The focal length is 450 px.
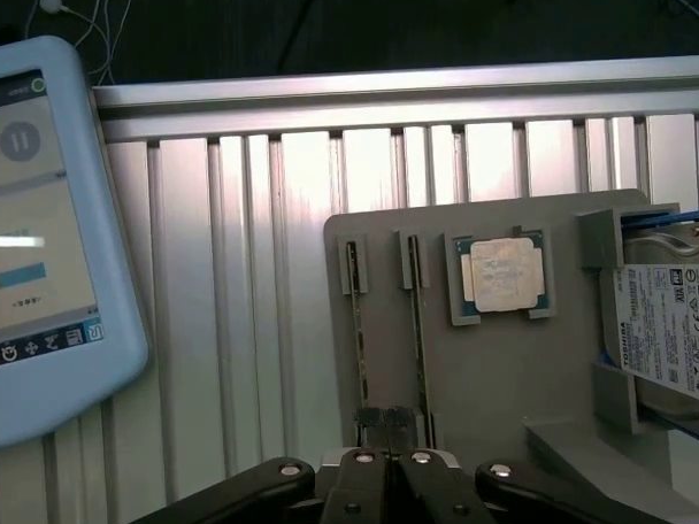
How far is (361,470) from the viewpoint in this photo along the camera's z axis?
0.319 feet

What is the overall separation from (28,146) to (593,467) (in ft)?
1.168

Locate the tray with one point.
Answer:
(490, 376)

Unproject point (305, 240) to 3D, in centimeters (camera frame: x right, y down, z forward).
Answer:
(-2.9, -1.4, 29.3)

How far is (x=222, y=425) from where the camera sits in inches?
11.43

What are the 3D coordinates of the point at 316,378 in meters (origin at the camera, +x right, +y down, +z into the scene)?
(-0.021, 0.075, 0.290)

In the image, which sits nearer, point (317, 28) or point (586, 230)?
point (586, 230)

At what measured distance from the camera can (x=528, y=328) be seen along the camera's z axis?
0.930 ft

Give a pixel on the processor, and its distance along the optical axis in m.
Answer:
(499, 274), 0.271 m

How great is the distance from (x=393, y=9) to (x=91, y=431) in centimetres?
114.0

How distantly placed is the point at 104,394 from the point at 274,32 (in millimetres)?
1085

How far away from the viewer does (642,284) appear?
0.774ft

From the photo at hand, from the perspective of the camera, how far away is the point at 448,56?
1.114m

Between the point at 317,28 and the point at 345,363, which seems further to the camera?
the point at 317,28

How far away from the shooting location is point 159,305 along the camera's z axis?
292mm

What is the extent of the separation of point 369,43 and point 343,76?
0.920 metres

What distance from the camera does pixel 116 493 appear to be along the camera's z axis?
291 millimetres

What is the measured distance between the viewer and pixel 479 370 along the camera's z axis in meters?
0.283

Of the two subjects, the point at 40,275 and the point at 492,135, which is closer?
the point at 40,275

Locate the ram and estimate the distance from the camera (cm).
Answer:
[419,320], 26.5 cm
